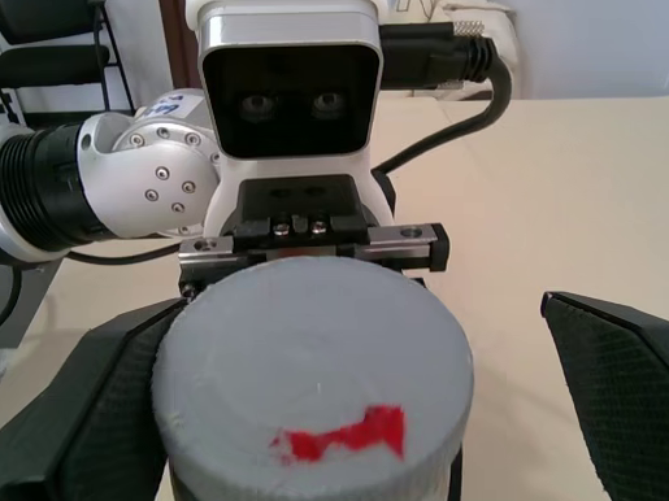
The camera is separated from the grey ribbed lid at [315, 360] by 7.6 cm.
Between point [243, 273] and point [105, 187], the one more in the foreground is point [243, 273].
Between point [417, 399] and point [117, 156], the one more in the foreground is point [417, 399].
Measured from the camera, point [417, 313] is 8.4 cm away.
